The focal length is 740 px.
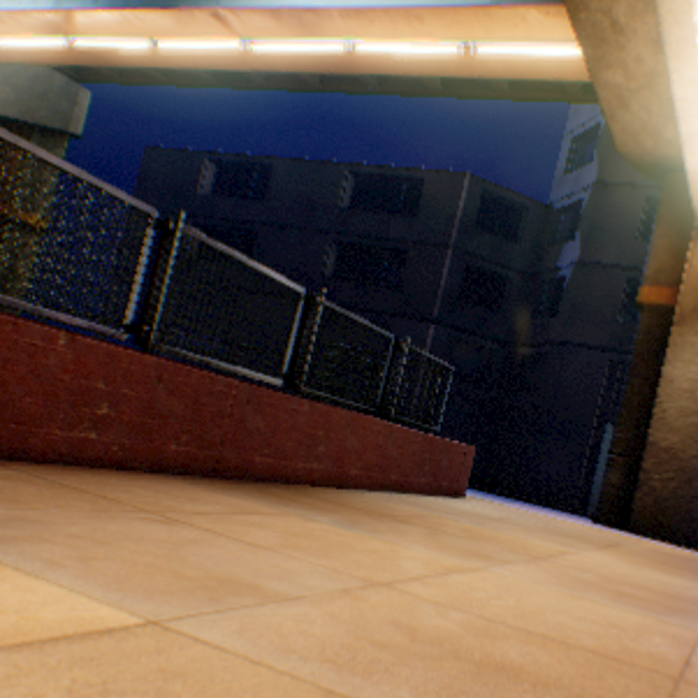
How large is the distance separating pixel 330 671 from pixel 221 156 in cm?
3556

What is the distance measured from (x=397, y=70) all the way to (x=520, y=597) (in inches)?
505

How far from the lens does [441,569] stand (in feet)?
14.7

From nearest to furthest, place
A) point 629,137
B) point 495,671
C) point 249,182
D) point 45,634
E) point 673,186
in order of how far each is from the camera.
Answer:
point 45,634
point 495,671
point 629,137
point 673,186
point 249,182

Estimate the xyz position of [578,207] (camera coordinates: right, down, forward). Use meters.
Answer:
(9.06, -5.45, 28.61)

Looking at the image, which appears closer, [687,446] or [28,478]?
[28,478]

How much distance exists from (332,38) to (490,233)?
16.9m

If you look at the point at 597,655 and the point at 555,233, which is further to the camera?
the point at 555,233

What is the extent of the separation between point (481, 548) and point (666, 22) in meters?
6.62

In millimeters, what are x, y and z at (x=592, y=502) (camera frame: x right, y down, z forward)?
(8782, 5532, 25237)

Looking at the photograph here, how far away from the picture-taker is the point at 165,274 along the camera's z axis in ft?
22.6

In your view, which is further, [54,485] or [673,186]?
[673,186]

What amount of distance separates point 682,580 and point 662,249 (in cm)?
928

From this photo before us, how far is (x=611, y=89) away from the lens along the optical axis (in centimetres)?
1155

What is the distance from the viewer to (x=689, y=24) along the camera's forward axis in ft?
27.9

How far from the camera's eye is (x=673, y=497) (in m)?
12.9

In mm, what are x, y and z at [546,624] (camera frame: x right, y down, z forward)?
(970, 1363, 3425)

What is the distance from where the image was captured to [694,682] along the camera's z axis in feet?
9.27

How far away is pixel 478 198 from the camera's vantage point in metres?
29.7

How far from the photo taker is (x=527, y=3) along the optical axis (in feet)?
38.5

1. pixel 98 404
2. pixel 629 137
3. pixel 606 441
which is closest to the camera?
pixel 98 404

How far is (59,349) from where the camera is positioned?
562 cm

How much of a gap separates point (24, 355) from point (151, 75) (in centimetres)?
1940
